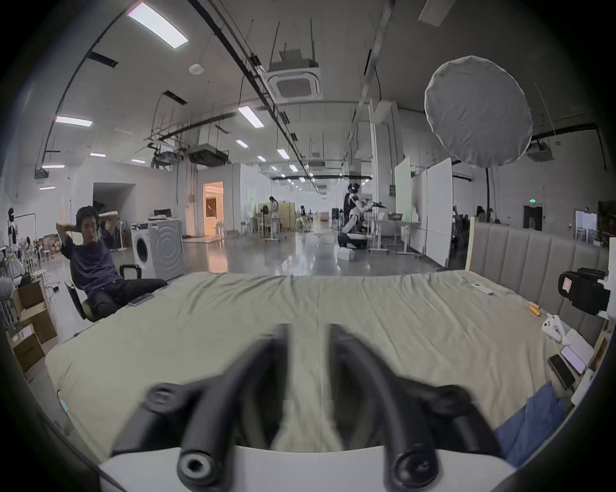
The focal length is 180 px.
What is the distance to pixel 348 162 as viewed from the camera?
6.942 metres

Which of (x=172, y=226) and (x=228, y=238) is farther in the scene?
(x=228, y=238)

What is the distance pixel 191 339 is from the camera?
443 millimetres

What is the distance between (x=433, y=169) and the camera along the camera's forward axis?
102.75 inches

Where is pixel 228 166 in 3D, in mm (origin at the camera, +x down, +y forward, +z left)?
(-3292, 6518, 3236)

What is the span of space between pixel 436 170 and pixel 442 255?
4.838 feet

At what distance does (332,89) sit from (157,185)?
714.8 cm

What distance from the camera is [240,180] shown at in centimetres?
652.4

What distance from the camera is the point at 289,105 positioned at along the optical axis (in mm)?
5321

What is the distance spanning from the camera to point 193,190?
6499mm

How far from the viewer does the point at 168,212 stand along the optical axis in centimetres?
563.3

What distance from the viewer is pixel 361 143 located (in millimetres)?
6338

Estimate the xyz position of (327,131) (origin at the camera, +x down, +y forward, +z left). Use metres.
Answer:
(-4.802, 6.596, -0.806)

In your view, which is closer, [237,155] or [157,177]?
[157,177]

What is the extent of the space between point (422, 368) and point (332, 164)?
27.242 ft

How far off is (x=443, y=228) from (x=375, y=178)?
146.38 inches

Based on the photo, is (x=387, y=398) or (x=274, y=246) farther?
(x=274, y=246)

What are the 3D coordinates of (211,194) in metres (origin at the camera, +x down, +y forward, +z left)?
(-2.241, 6.868, 4.118)

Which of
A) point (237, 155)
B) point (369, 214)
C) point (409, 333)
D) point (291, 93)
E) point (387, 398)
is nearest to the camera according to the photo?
point (387, 398)

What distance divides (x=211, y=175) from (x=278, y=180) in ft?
9.485

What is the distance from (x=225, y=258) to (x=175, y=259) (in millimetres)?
1464

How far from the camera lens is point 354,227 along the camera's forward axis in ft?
14.086

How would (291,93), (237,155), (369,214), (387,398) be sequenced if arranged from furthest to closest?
(237,155) > (369,214) > (291,93) > (387,398)
